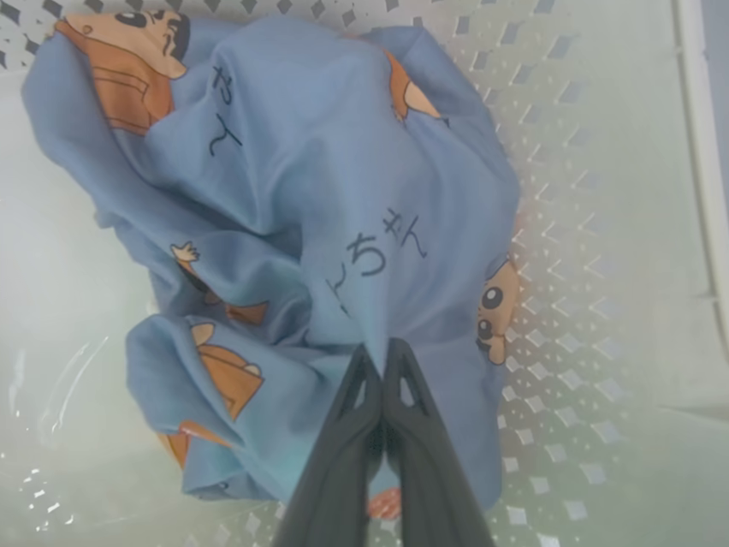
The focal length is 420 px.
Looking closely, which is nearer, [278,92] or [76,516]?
[278,92]

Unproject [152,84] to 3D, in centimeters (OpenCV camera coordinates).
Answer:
(-5.7, -5.1, 11.7)

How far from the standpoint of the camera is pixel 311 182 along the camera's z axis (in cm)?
10.1

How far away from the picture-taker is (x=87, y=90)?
11.5cm

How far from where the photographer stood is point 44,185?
149mm

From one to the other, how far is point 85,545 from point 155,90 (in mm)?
159

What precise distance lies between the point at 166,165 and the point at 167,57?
0.031 meters

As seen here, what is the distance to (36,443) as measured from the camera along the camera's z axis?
152 millimetres

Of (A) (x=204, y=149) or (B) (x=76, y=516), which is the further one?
(B) (x=76, y=516)

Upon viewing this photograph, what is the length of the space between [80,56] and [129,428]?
0.124 m

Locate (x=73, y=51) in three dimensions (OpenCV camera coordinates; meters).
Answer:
(-0.078, -0.059, 0.116)

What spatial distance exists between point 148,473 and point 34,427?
42mm

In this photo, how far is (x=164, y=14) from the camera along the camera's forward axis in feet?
0.396

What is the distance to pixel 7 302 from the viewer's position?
148 mm

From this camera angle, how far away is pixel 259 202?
0.357 ft

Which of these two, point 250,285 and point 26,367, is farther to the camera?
point 26,367

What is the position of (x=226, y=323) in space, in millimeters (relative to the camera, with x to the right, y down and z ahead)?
(-38, 14, 119)

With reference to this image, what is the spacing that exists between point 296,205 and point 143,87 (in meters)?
0.055

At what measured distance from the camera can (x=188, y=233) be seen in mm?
113

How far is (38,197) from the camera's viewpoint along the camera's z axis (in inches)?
5.84

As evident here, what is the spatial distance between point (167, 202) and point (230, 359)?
0.045 meters
